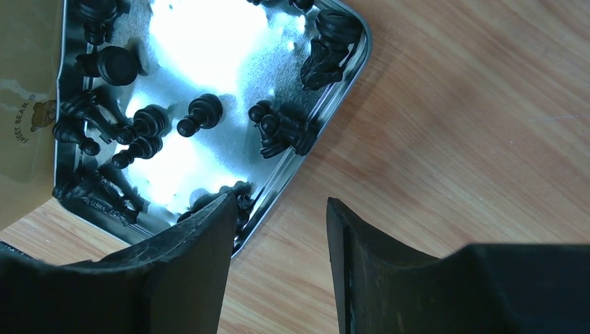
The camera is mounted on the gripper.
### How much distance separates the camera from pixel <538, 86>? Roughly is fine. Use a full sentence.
Pixel <538, 86> is at a depth of 11 centimeters.

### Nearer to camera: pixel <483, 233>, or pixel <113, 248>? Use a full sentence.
Between pixel <483, 233> and pixel <113, 248>, the one more in the foreground is pixel <483, 233>.

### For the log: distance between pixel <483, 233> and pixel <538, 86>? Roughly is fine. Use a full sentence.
The Euclidean distance from pixel <483, 233> to pixel <538, 86> measures 8 centimeters.

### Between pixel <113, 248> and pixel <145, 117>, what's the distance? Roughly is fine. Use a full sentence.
Between pixel <113, 248> and pixel <145, 117>, the distance is 14 centimeters.

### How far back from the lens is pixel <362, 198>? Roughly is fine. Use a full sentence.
Seen from the camera, pixel <362, 198> lies at a depth of 16 centimeters.

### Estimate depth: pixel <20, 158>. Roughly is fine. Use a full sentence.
The distance between the lens and pixel <20, 158> is 16 centimeters.

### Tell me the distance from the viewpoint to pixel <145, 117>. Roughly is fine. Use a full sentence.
The estimated depth of pixel <145, 117> from the camera is 15 centimeters.

